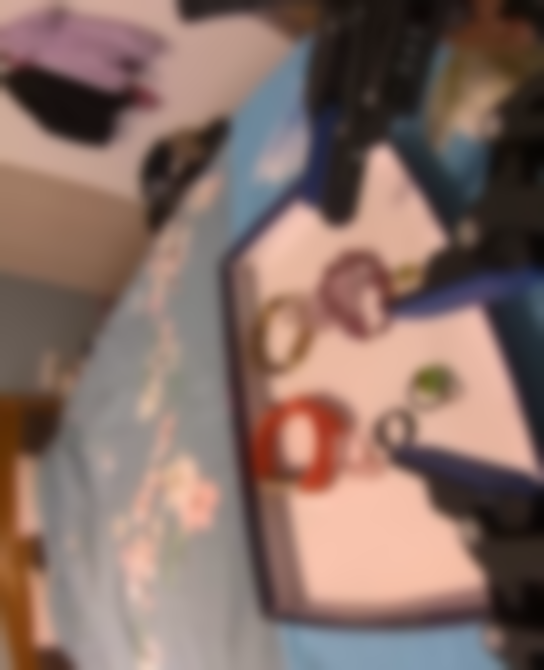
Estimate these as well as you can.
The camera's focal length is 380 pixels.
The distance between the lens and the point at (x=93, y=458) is 1092mm.
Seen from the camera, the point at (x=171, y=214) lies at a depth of 1672mm.
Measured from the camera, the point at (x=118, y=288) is 2532mm away.
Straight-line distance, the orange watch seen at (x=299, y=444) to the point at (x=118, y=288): 2586mm.
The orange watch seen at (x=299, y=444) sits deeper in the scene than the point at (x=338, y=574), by 55mm.
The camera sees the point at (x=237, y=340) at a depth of 303mm.
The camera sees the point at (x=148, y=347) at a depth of 862mm.
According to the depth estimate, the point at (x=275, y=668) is 276mm from the camera.
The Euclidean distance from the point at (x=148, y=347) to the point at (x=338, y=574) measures 761mm.
